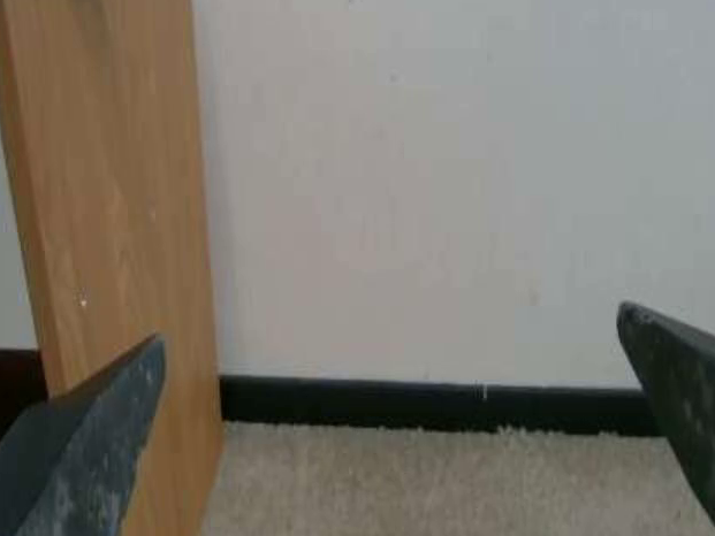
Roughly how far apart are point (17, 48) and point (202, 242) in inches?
13.69

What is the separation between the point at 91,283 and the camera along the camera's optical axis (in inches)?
14.32

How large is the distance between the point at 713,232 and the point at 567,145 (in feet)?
0.686

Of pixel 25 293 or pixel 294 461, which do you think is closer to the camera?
pixel 25 293

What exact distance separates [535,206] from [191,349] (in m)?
0.416

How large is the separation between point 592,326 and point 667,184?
0.157m

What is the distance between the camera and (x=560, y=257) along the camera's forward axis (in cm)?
70.0

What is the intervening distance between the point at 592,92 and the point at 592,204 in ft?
0.331

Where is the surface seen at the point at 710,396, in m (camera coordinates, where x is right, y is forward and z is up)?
(0.060, 0.095, -0.016)

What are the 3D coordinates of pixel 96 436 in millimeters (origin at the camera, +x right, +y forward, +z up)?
(-44, 93, -21)

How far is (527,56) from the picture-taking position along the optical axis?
24.69 inches

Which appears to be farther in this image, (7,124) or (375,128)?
(375,128)

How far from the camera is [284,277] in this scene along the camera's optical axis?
70.5 centimetres

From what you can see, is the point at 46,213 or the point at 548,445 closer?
the point at 46,213

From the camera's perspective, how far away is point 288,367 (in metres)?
0.747

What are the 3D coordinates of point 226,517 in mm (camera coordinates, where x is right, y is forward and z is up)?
(-152, 648, -217)

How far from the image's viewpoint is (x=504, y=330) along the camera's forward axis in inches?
28.78

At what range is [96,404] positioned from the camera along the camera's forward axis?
94 mm

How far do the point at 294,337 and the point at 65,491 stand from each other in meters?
0.652

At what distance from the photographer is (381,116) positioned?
645mm

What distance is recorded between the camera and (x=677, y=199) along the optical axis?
677 mm
